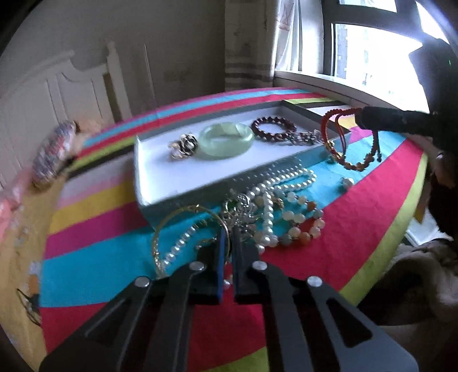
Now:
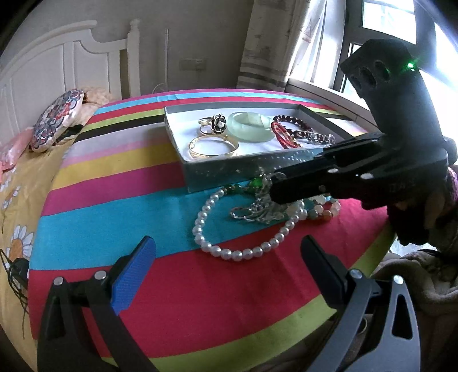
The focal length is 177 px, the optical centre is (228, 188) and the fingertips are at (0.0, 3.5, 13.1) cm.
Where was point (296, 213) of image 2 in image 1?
[260, 242]
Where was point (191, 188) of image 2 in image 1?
[156, 227]
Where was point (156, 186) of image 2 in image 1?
[129, 225]
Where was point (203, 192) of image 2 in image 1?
[170, 228]
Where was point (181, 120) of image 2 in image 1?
[154, 146]
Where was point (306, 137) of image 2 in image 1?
[288, 138]
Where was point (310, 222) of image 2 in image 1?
[283, 248]
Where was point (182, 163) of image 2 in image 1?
[139, 206]
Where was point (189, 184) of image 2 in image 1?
[152, 224]
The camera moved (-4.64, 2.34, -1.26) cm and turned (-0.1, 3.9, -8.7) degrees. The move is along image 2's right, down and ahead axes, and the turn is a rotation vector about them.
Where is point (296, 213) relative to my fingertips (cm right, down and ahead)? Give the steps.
Match in image 1: (260, 242)
Lens distortion: small
With the camera's turn undone = (260, 242) rotated by (0.1, -3.9, 8.7) degrees = (239, 244)
Disparity in x = 239 - 296 = -57 px
Pixels from centre = 239 - 228 = 11 px
Depth = (focal length · move right - pixels from centre · move ahead) / disparity = (177 · (-4.64) - 11 · (-1.26)) / (-57) = (-821.28 - (-13.86)) / (-57) = -807.42 / (-57) = 14.2 cm
Right of the camera ≈ 5.8 cm
Down from the camera ≈ 2.1 cm
Offset = (right, down, depth) - fingertips = (5.8, 2.1, 14.2) - (0.0, 3.5, 13.1) = (5.8, -1.4, 1.1) cm
Would closing now pinch that exact spot? no
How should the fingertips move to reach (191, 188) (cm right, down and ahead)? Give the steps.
Match in image 1: (156, 227)
Lens distortion: too large to triangulate
Estimated depth ≈ 15.5 cm
Right of the camera = (x - centre x) · depth / focal length = (191 - 228) · 15.5 / 177 = -3.2 cm
Down from the camera = (y - centre y) · depth / focal length = (188 - 188) · 15.5 / 177 = 0.0 cm
Offset = (right, down, depth) - fingertips = (-3.2, 0.0, 15.5) - (0.0, 3.5, 13.1) = (-3.2, -3.5, 2.4) cm
Would closing now pinch that exact spot? no
